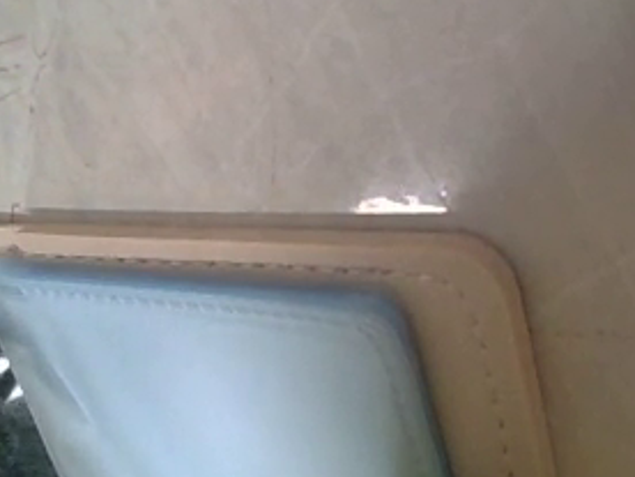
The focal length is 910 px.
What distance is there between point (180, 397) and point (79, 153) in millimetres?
28

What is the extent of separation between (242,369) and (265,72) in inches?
1.28

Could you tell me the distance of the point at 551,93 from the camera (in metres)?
0.065

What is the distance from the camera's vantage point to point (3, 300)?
111mm

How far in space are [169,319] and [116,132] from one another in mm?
20

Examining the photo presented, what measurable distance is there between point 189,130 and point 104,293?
24mm

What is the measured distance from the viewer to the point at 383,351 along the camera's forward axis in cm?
8.4

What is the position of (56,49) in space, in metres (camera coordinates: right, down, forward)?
(-0.025, -0.018, 0.091)

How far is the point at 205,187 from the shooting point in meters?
0.089

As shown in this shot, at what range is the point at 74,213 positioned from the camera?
0.332ft

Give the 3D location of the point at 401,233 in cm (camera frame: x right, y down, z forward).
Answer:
(0.8, 0.0, 7.9)

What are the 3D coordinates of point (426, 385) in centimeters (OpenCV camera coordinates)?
(1.0, 1.4, 8.4)

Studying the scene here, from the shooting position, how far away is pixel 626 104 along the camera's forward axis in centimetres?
6.3

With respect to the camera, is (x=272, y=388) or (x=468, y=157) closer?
(x=468, y=157)

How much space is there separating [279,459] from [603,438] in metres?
0.036

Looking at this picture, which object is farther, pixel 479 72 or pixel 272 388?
pixel 272 388

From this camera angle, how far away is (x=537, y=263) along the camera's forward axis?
73 mm

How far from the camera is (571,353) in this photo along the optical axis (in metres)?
0.076

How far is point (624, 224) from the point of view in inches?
2.65

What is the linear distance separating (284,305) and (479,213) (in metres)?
0.023
